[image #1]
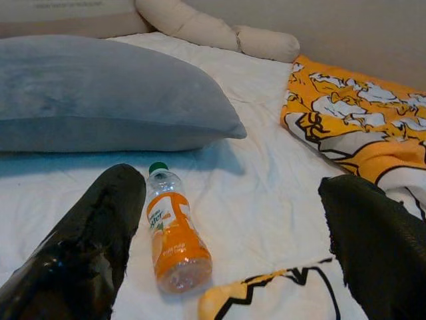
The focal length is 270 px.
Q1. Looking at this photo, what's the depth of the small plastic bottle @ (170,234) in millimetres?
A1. 276 mm

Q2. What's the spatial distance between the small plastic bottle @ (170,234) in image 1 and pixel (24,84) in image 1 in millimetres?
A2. 254 mm

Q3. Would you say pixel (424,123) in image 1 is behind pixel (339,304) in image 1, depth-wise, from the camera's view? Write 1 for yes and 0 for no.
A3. 1

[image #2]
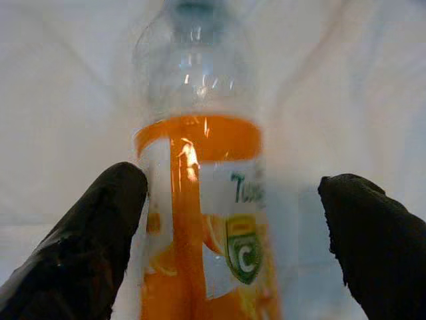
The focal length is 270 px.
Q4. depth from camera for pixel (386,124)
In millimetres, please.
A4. 148 mm

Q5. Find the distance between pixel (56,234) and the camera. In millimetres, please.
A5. 63 mm

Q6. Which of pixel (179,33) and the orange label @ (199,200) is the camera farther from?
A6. pixel (179,33)

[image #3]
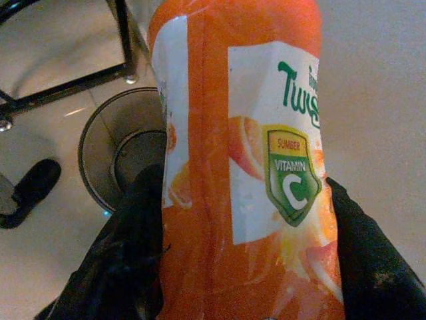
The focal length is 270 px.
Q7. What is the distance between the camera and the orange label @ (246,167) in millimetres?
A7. 63 mm

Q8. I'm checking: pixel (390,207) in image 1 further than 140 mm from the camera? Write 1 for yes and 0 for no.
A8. 0

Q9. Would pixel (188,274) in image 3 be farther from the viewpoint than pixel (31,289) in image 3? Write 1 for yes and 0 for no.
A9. 0

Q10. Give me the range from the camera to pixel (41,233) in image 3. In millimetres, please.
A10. 636 mm

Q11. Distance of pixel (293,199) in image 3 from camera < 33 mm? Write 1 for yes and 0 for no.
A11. 0

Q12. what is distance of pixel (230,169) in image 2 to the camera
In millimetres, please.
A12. 100 mm

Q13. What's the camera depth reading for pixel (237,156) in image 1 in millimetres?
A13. 493 mm

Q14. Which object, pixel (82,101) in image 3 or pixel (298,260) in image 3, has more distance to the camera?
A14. pixel (82,101) in image 3

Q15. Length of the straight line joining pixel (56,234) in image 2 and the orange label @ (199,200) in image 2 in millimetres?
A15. 44 mm

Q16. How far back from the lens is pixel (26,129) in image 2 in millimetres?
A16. 140 mm

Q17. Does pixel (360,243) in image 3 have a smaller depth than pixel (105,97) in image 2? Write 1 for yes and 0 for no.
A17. 1

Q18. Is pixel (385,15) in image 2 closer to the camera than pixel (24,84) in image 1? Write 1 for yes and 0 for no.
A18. 1

